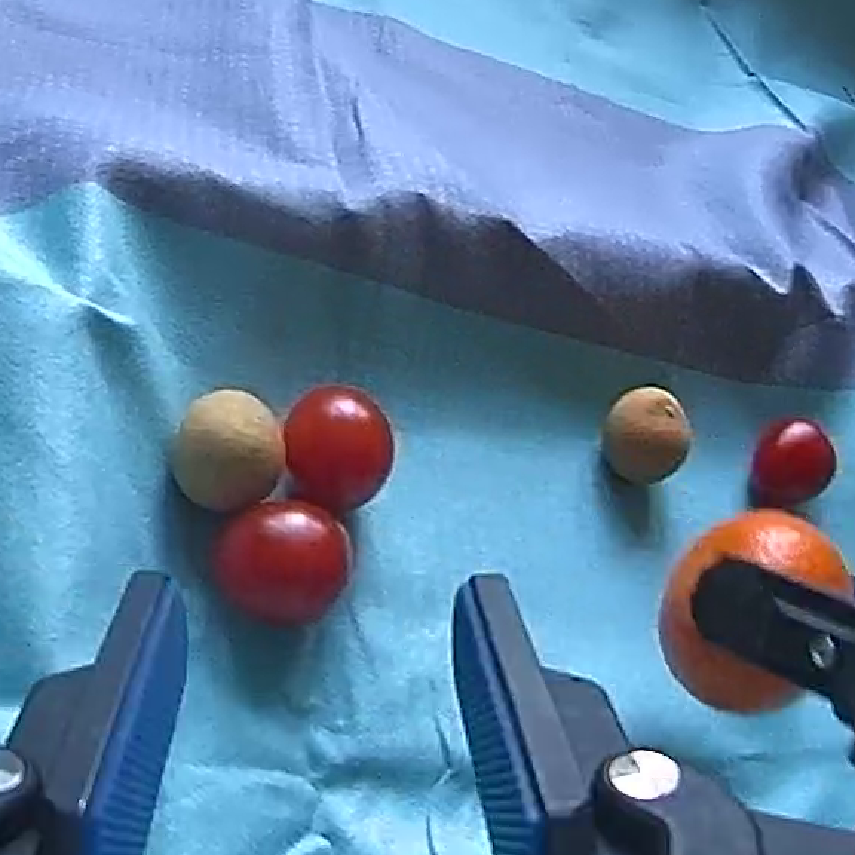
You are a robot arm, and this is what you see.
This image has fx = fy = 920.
Question: Of the small tan fruit and the tomato, which one is farther from the camera?
Answer: the tomato

Question: I'm curious how wide the small tan fruit is. Report lengths in centimetres.
Answer: around 2.5 cm

